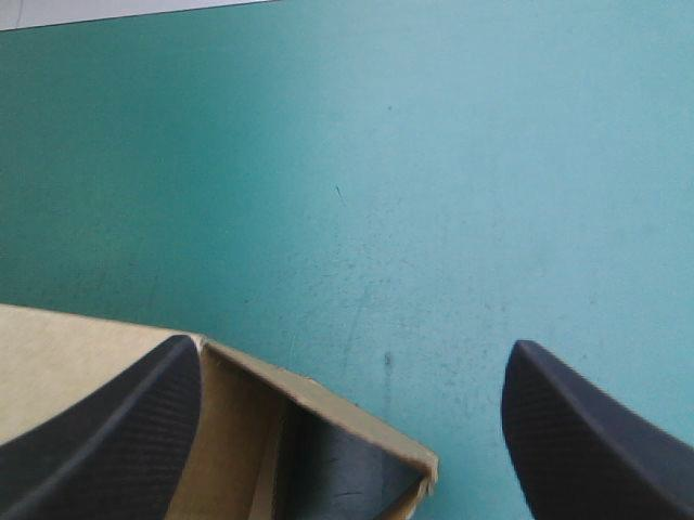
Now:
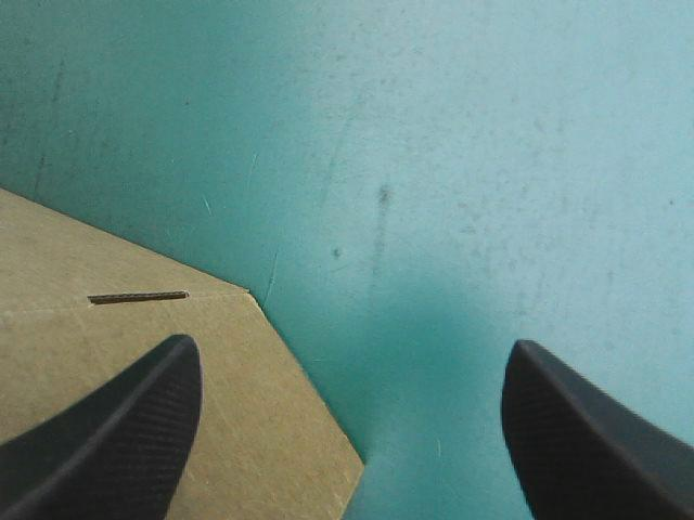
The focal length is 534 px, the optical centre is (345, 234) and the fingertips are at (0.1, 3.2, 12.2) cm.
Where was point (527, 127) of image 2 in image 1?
[481, 308]
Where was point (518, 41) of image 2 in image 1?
[468, 252]
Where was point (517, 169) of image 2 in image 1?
[478, 338]
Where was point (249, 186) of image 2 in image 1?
[292, 358]
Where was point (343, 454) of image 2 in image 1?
out of view
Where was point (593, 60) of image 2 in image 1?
[518, 262]
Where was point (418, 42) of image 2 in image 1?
[402, 254]
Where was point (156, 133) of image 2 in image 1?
[224, 324]
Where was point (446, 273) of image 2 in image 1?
[437, 417]
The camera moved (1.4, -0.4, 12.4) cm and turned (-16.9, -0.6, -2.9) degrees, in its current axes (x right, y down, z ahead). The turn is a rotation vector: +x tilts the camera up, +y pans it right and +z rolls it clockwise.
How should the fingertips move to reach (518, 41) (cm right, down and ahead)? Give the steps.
In image 1: (468, 252)
Lens distortion: small
Corrected for the turn = (468, 252) rotated by (16.9, 0.6, 2.9) degrees = (481, 98)
Shift in y = 98 − 41 = 57 px
Pixels from centre = 98 − 234 = -136 px
Depth = (focal length × move down − pixels from centre × move ahead) ÷ shift = (534 × (-0.4) − (-136) × 12.4) ÷ 57 = (-213.6 − (-1686.4)) ÷ 57 = 1472.8 ÷ 57 = 25.8 cm
Right of the camera ≈ 8.2 cm
Down from the camera ≈ -9.2 cm
Offset = (right, down, depth) − fingertips = (8.2, -9.2, 25.8) − (0.1, 3.2, 12.2) = (8.1, -12.4, 13.6) cm
If I closed now, would that point be between the fingertips? no
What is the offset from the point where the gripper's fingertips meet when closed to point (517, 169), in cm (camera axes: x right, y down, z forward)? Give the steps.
In image 1: (478, 338)
Lens distortion: small
Corrected for the turn = (478, 338) rotated by (16.9, 0.6, 2.9) degrees = (481, 186)
Shift in x = 481 − 517 = -36 px
Pixels from centre = 481 − 345 = 136 px
Depth = (focal length × move right − pixels from centre × move ahead) ÷ shift = (534 × 1.4 − 136 × 12.4) ÷ (-36) = (747.6 − 1686.4) ÷ (-36) = -938.8 ÷ (-36) = 26.1 cm
Right of the camera = (x − centre x) × depth ÷ focal length = (517 − 345) × 26.1 ÷ 534 = 8.4 cm
Down from the camera = (y − centre y) × depth ÷ focal length = (169 − 234) × 26.1 ÷ 534 = -3.2 cm
Offset = (right, down, depth) − fingertips = (8.4, -3.2, 26.1) − (0.1, 3.2, 12.2) = (8.3, -6.4, 13.9) cm
If I closed now, would that point be between the fingertips? no
